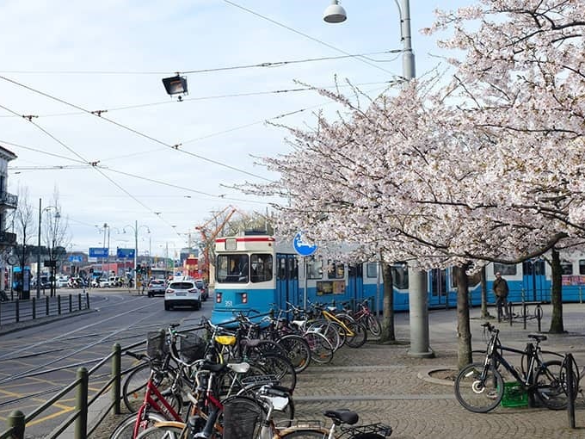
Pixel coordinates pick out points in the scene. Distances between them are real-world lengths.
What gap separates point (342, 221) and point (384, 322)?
6.73 m

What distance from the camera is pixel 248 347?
9643 mm

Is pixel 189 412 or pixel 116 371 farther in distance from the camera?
pixel 116 371

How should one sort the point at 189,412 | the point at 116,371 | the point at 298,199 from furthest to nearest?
the point at 298,199, the point at 116,371, the point at 189,412

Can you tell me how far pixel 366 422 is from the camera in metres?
7.84

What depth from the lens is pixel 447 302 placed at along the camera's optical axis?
30089mm

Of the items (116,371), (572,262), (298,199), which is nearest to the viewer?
(116,371)

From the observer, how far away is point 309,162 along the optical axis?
1401 centimetres

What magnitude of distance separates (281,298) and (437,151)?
10388 mm

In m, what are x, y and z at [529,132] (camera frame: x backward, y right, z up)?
(-6.31, 2.32, 0.85)

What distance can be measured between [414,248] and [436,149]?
155 centimetres

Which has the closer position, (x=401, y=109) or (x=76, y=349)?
(x=401, y=109)

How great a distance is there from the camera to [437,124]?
8007 mm

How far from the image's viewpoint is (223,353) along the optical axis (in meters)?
9.77

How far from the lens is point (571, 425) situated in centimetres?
752

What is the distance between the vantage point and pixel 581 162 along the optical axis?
5823 mm

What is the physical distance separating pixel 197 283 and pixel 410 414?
38361 mm

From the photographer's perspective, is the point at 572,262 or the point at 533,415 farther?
the point at 572,262

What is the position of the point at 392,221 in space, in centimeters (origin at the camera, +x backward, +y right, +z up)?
(-882, 137, -3)

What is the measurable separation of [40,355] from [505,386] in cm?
1068

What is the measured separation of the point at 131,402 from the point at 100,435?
1458 millimetres

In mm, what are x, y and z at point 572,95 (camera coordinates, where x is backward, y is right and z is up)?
(-5875, 2557, 1135)

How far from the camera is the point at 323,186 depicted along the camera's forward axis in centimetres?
1316
